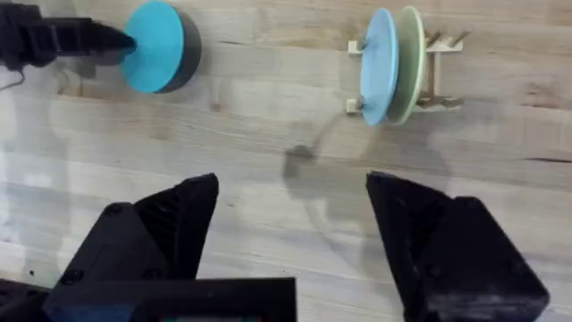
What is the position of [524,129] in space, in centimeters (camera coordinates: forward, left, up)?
(37.5, -26.9, 3.1)

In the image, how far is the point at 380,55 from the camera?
1.025ft

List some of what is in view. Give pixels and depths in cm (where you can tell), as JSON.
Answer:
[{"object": "dish rack", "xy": [429, 72]}, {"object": "table", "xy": [267, 187], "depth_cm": 42.7}]

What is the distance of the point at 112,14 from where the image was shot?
44.1 centimetres

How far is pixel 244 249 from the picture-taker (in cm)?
43.8

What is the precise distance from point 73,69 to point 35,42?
10.8 cm

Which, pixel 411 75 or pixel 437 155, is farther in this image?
pixel 437 155

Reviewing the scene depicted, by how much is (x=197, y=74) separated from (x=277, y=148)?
0.143m

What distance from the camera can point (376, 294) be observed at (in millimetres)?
416

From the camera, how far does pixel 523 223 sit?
15.06 inches

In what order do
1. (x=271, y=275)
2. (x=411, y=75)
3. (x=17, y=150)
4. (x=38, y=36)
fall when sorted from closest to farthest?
(x=411, y=75), (x=38, y=36), (x=271, y=275), (x=17, y=150)

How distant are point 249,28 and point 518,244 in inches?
16.47

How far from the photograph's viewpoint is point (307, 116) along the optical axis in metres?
0.411

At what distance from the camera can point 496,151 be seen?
38.1cm

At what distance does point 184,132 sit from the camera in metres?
0.438

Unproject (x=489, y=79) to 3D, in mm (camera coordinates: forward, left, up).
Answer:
(376, -230, 89)

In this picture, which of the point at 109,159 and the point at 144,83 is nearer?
the point at 144,83

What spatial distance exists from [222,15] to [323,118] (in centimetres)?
18.5
